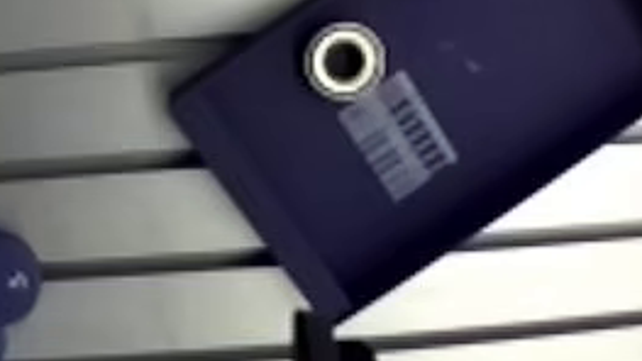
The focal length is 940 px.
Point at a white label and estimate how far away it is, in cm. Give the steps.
Position in the image: (389, 123)
Edge pixels: (371, 93), (427, 180)
Size in the image = √((427 − 371)² + (180 − 93)²) = 103 px
Real size ≈ 4.8 cm
Distance = focal length × real size / size in the image = 940 × 4.8 / 103 = 43.8 cm
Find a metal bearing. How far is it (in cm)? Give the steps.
Position in the image: (345, 57)
Edge pixels: (303, 62), (384, 62)
Size in the image = 384 − 303 = 81 px
Real size ≈ 3.5 cm
Distance = focal length × real size / size in the image = 940 × 3.5 / 81 = 40.6 cm
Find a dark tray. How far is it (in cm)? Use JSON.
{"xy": [504, 1], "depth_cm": 40.1}
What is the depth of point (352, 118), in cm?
41.3
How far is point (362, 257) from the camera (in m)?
0.434
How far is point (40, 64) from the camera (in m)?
0.412
